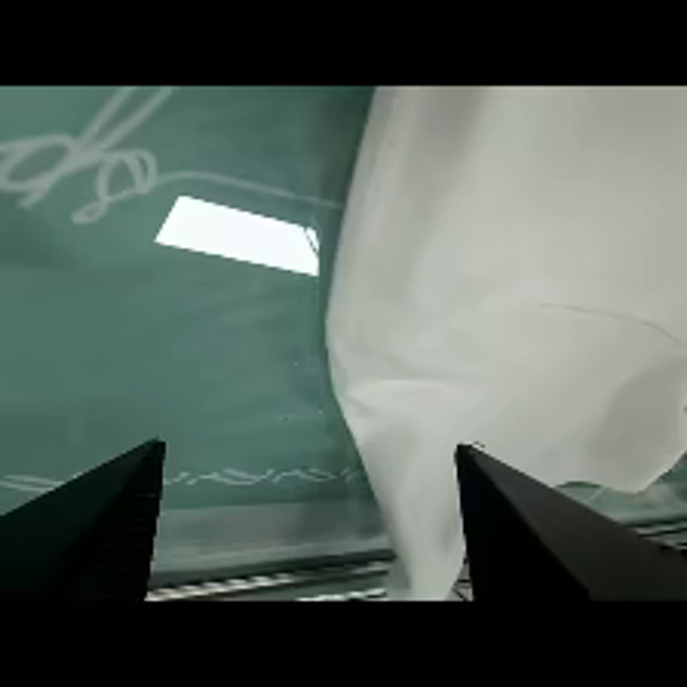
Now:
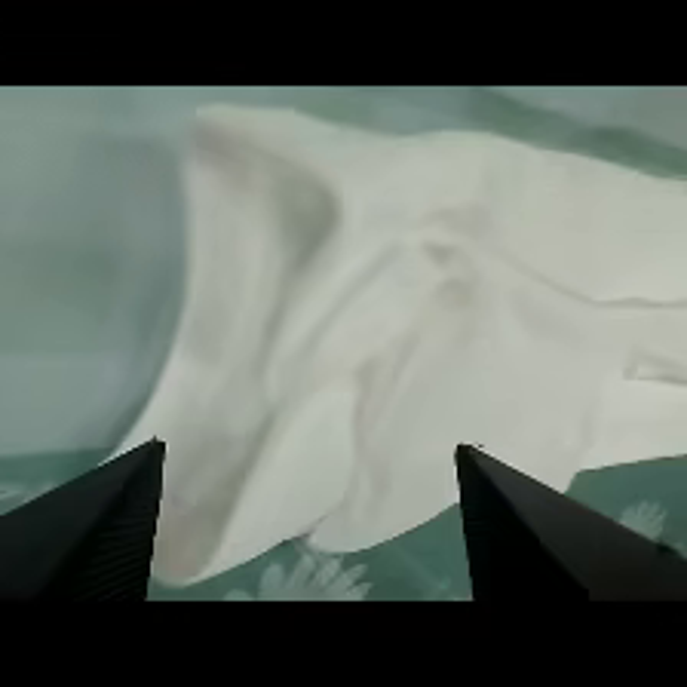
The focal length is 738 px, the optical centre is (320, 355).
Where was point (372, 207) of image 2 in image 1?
out of view
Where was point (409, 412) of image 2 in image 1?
out of view
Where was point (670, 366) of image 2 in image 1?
out of view
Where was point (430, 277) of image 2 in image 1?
out of view
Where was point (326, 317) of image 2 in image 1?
out of view
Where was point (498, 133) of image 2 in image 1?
out of view
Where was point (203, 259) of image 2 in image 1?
out of view
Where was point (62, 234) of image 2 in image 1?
out of view
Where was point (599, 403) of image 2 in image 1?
out of view
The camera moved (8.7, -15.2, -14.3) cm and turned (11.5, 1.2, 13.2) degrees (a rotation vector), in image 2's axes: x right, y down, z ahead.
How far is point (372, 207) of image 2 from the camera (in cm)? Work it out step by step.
Match in image 1: out of view, so can't triangulate
Estimated depth ≈ 26.9 cm
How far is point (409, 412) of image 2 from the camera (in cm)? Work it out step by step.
Match in image 1: out of view, so can't triangulate
Estimated depth ≈ 34.6 cm
